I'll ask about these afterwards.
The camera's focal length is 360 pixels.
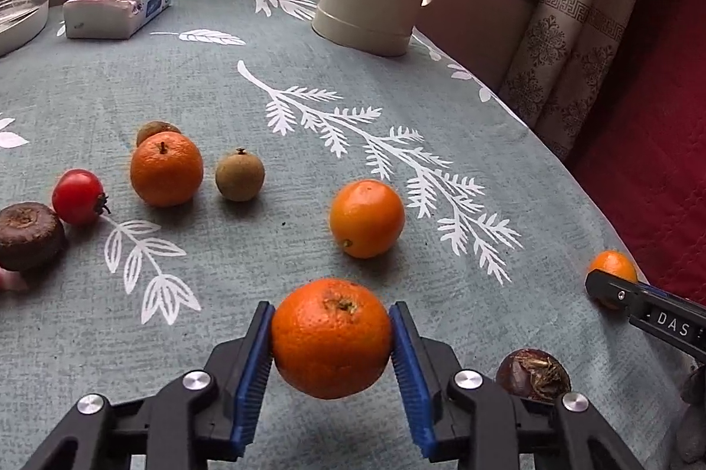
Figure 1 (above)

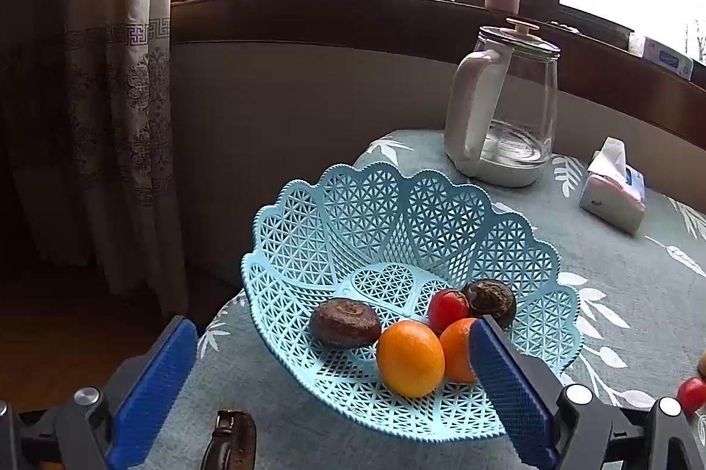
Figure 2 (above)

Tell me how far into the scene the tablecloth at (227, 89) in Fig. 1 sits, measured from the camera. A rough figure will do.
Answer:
I'd say 27cm.
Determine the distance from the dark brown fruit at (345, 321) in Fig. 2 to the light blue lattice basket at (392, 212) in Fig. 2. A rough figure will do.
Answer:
Estimated: 12cm.
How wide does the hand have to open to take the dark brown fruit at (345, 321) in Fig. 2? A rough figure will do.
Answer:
4cm wide.
